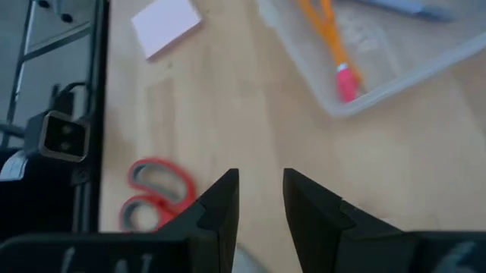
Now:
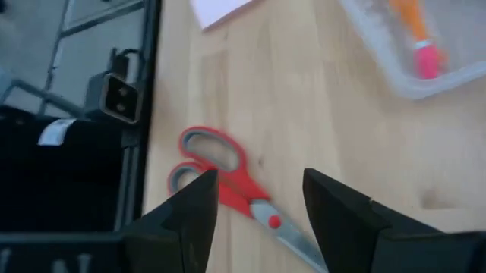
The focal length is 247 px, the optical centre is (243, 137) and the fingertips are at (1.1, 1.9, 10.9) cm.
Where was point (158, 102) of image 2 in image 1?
[108, 134]
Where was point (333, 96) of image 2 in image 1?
[273, 119]
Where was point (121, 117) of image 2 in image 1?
[64, 157]
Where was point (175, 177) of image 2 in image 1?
[126, 211]
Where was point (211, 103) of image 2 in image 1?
[159, 134]
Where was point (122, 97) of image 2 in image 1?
[66, 135]
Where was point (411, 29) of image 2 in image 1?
[333, 53]
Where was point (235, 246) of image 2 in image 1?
out of view
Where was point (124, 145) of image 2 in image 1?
[74, 183]
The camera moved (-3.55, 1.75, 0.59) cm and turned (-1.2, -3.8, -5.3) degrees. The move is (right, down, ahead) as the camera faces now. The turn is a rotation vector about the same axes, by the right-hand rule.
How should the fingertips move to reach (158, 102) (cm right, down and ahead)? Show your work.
Same point in image 1: (108, 134)
Lens distortion: small
Corrected for the turn = (108, 134) rotated by (1.2, 3.8, 5.3) degrees = (129, 118)
Shift in x = 129 - 158 = -29 px
Pixels from centre = 129 - 243 = -114 px
Depth = (focal length × move right - pixels from centre × move ahead) / shift = (247 × (-3.55) - (-114) × 0.59) / (-29) = (-876.85 - (-67.26)) / (-29) = -809.59 / (-29) = 27.9 cm
Right of the camera = (x - centre x) × depth / focal length = (158 - 243) × 27.9 / 247 = -9.6 cm
Down from the camera = (y - centre y) × depth / focal length = (102 - 137) × 27.9 / 247 = -4.0 cm
From the fingertips = (right, down, depth) - fingertips = (-9.6, -4.0, 27.9) - (1.1, 1.9, 10.9) = (-10.7, -5.9, 17.0) cm
Between the fingers? no
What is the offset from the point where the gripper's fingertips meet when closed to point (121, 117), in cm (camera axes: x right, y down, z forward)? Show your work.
Same point in image 1: (64, 157)
Lens distortion: small
Corrected for the turn = (64, 157) rotated by (1.2, 3.8, 5.3) degrees = (87, 136)
Shift in x = 87 - 121 = -34 px
Pixels from centre = 87 - 243 = -156 px
Depth = (focal length × move right - pixels from centre × move ahead) / shift = (247 × (-3.55) - (-156) × 0.59) / (-34) = (-876.85 - (-92.04)) / (-34) = -784.81 / (-34) = 23.1 cm
Right of the camera ≈ -11.6 cm
Down from the camera ≈ -1.8 cm
From the fingertips = (right, down, depth) - fingertips = (-11.6, -1.8, 23.1) - (1.1, 1.9, 10.9) = (-12.7, -3.7, 12.2) cm
Between the fingers? no
